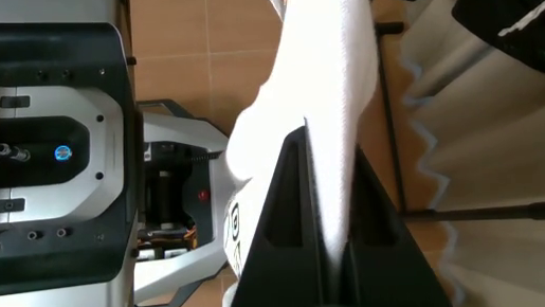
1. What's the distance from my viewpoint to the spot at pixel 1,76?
Approximately 38.1 centimeters.
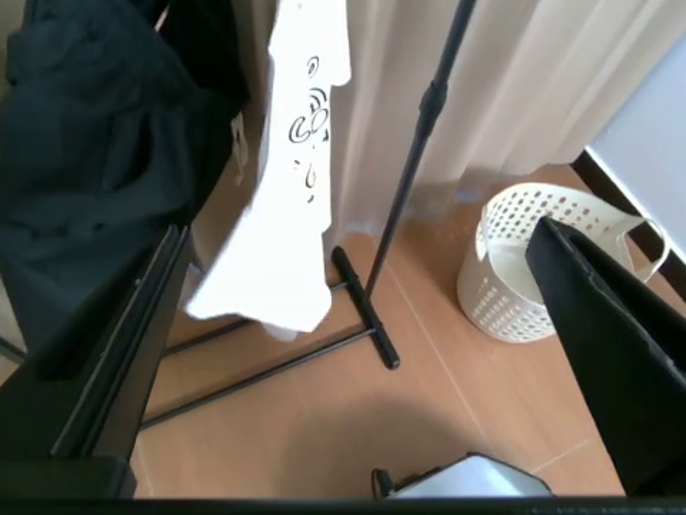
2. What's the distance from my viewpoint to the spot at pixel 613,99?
Approximately 140.3 centimeters.
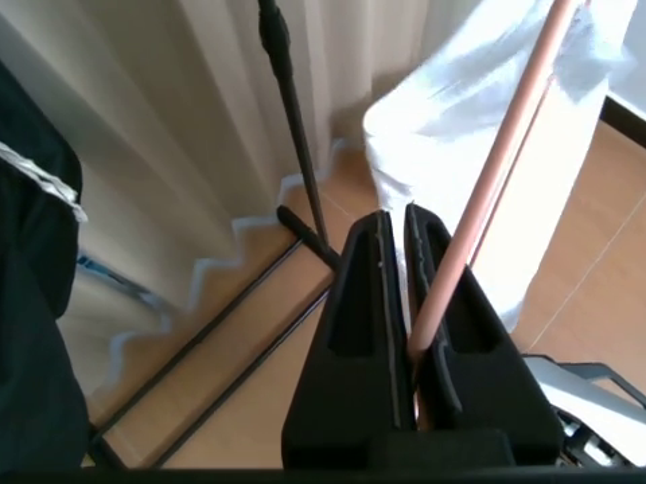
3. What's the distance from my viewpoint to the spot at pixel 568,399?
Approximately 85.2 centimeters.
